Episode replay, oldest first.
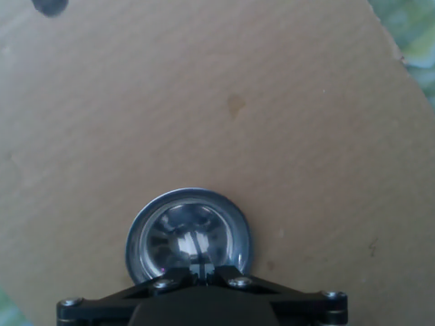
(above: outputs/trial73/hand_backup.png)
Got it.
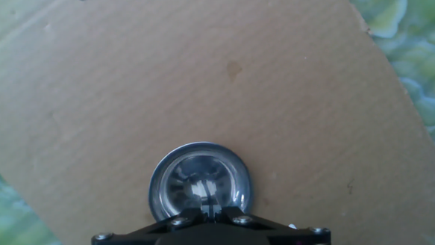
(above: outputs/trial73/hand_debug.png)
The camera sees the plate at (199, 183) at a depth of 24.3cm.
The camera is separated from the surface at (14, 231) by 26.2cm.
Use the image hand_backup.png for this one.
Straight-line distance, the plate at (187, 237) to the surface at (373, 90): 14.9cm.
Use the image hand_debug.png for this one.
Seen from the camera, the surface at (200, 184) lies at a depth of 24.3cm.
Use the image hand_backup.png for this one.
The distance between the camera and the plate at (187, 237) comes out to 23.9cm.
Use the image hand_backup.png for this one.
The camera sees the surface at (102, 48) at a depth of 23.5cm.
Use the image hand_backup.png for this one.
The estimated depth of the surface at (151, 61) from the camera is 24.0cm.
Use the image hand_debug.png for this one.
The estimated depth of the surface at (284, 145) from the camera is 26.8cm.
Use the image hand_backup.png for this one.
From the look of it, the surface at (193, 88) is 24.6cm from the camera.
